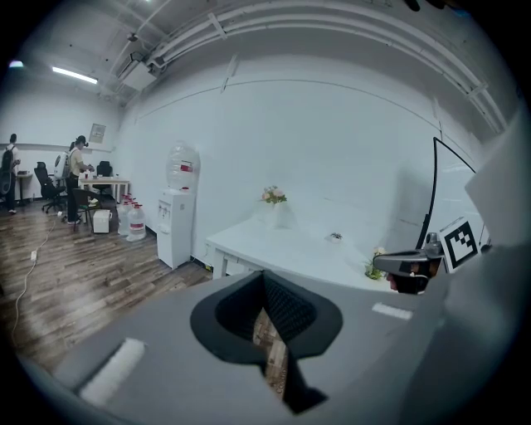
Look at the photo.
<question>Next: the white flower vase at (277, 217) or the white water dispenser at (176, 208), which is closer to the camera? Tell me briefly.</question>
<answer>It's the white flower vase.</answer>
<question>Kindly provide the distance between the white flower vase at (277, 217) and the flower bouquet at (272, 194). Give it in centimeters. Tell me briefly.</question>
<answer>17.7 centimetres</answer>
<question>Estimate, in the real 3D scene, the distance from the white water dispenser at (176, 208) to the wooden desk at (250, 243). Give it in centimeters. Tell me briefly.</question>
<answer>My estimate is 92.5 centimetres.</answer>
